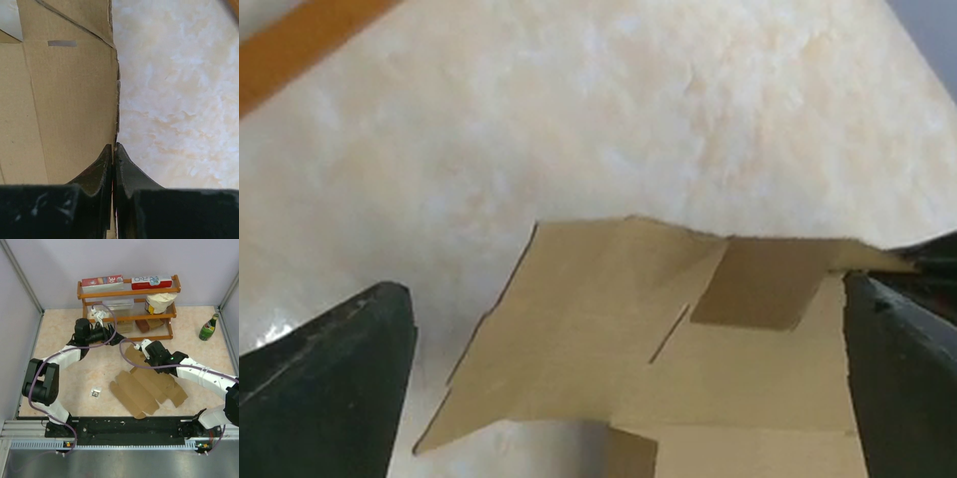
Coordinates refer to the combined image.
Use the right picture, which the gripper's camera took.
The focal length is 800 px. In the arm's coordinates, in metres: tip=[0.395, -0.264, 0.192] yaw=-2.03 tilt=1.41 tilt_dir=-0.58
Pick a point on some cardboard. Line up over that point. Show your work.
Cardboard: at (650, 319)
Spot straight below the gripper: (318, 445)
Gap right in the picture ~ 0.094 m
Gap up in the picture ~ 0.047 m
Picture right, in the arm's axes = (cos(yaw), sin(yaw)) = (cos(-2.03), sin(-2.03)) = (-0.443, -0.896)
Picture up, in the arm's axes = (-sin(yaw), cos(yaw)) = (0.896, -0.443)
Move = gap right * picture right + gap up * picture up = 0.094 * (-0.443, -0.896) + 0.047 * (0.896, -0.443) = (0.000, -0.105) m
Target = tip + move = (0.395, -0.264) + (0.000, -0.105) = (0.395, -0.369) m
Length of the move = sqrt(0.000**2 + (-0.105)**2) = 0.105 m
Lined up already (within 0.02 m)? 0.105 >= 0.02, so no
